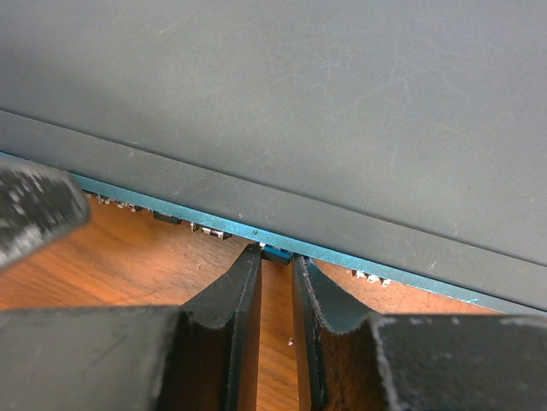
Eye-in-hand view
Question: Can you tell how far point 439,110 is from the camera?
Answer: 116 mm

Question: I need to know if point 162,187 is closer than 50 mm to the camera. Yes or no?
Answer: No

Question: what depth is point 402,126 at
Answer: 117 mm

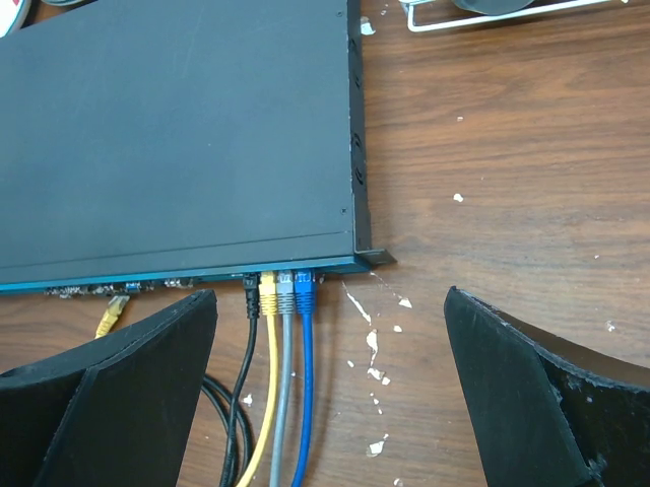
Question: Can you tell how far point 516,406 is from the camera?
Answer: 92 mm

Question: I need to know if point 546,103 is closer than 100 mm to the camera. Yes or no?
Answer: No

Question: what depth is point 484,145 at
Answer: 280 mm

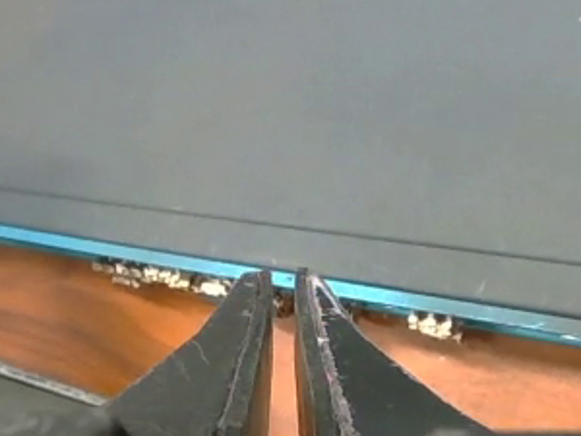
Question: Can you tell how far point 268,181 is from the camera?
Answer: 278 mm

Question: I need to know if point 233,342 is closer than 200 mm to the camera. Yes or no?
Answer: Yes

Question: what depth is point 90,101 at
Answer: 328 mm

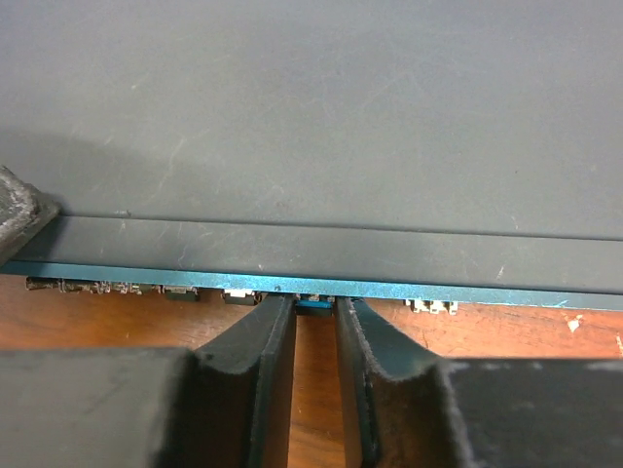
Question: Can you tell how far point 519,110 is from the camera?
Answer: 115 mm

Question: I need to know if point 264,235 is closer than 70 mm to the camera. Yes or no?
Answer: No

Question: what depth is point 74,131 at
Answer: 126 mm

